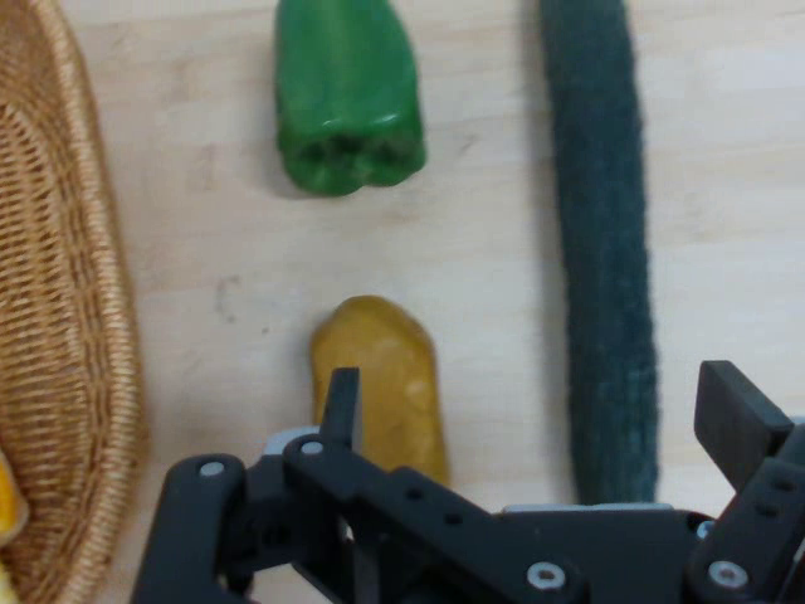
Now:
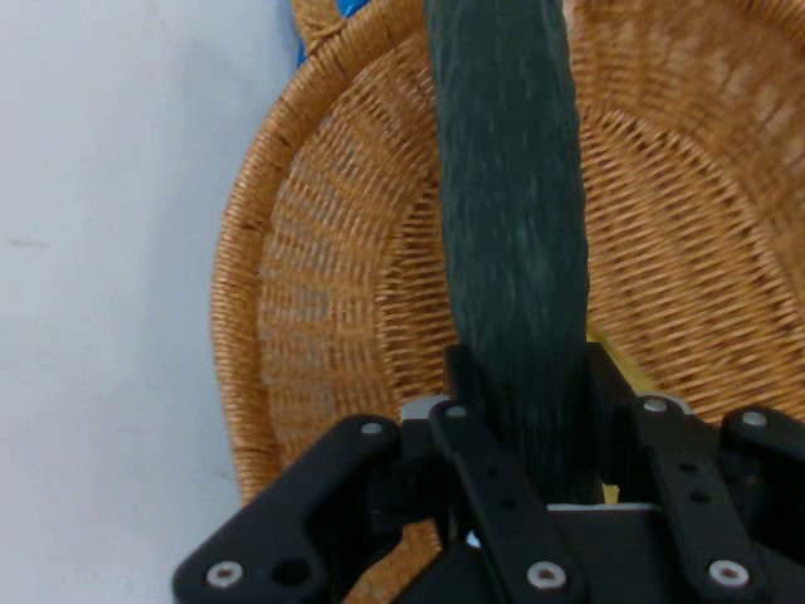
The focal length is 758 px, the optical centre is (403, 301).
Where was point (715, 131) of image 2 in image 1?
[39, 108]
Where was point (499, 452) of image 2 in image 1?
on the gripper
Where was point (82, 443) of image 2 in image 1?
out of view
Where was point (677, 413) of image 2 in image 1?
on the gripper
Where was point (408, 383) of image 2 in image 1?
out of view
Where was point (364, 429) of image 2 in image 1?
on the gripper
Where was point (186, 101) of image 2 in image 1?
out of view
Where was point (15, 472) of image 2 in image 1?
out of view
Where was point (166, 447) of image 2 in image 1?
out of view
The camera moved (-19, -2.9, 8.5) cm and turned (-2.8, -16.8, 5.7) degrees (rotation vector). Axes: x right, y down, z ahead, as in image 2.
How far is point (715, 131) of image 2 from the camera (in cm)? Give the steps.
Same point in image 1: (39, 108)
Lens distortion: small
Without the rotation = (39, 108) rotated by (2.8, 16.8, -5.7) degrees = (265, 111)
Disparity in x = 265 - 715 = -450 px
Pixels from centre = 265 - 403 = -138 px
Depth = (focal length * move right - pixels from centre * move ahead) / disparity = (758 * (-19) - (-138) * 8.5) / (-450) = (-14402 - (-1173)) / (-450) = -13229 / (-450) = 29.4 cm
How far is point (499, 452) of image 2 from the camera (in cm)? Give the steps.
Same point in image 1: it moves with the camera, so can't triangulate
Estimated depth: about 12.7 cm
